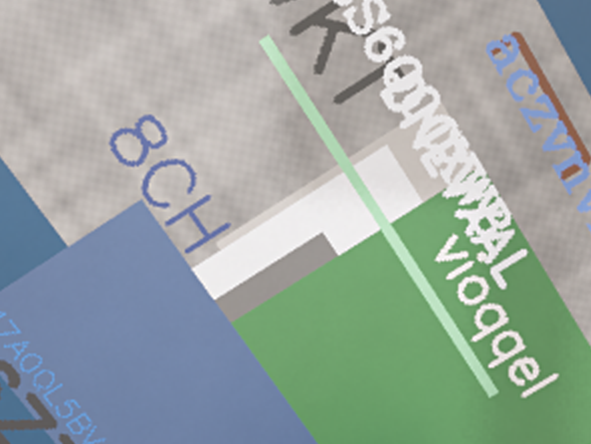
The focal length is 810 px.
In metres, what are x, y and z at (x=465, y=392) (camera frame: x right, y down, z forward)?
(0.033, 0.033, 0.152)

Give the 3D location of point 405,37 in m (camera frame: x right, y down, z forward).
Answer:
(0.019, -0.032, 0.138)

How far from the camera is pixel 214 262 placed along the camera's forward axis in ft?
0.486

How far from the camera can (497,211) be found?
0.472ft

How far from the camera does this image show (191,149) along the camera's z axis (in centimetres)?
14.4

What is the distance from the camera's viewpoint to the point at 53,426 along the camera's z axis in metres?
0.156

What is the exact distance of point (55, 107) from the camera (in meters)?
0.143

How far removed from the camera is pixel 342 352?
151 millimetres

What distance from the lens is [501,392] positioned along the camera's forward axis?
5.95 inches

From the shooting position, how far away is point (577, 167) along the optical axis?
14.2 centimetres

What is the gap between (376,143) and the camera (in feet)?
0.467
